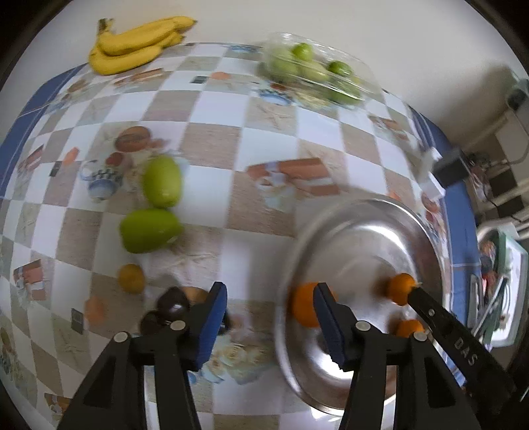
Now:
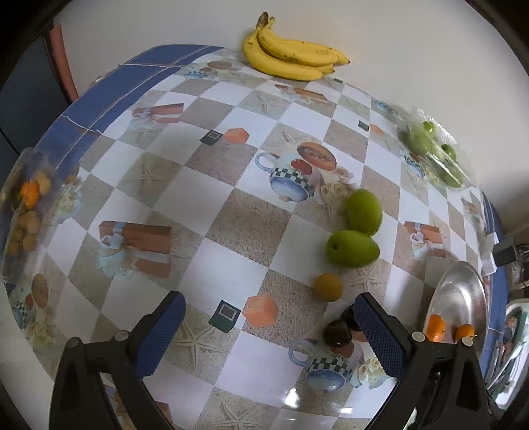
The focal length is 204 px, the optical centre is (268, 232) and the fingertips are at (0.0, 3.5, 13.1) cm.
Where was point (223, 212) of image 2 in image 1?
[61, 233]
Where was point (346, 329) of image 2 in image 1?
[154, 320]
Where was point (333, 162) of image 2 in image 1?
[147, 138]
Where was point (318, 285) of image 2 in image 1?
[120, 279]
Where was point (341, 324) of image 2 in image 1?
[150, 316]
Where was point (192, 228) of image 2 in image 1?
[49, 255]
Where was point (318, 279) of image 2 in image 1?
[118, 273]
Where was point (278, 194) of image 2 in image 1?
[93, 198]
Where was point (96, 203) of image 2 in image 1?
[8, 258]
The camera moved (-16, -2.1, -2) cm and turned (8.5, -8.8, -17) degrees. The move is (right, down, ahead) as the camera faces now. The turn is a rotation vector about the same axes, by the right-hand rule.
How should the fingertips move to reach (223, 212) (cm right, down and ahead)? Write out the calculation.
Same point in image 1: (61, 233)
Lens distortion: too large to triangulate
Depth ≈ 19.8 cm
Right of the camera = (x - centre x) · depth / focal length = (223 - 268) · 19.8 / 204 = -4.4 cm
Down from the camera = (y - centre y) · depth / focal length = (212 - 232) · 19.8 / 204 = -1.9 cm
From the fingertips = (right, down, depth) - fingertips = (-4.4, -1.9, 19.8) - (0.0, 3.5, 13.1) = (-4.4, -5.4, 6.7) cm
Between the fingers? no
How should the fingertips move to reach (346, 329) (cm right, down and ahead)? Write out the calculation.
Same point in image 1: (154, 320)
Lens distortion: too large to triangulate
Depth ≈ 15.7 cm
Right of the camera ≈ 7.0 cm
Down from the camera ≈ 8.6 cm
From the fingertips = (right, down, depth) - fingertips = (7.0, 8.6, 15.7) - (0.0, 3.5, 13.1) = (7.0, 5.1, 2.6) cm
Between the fingers? no
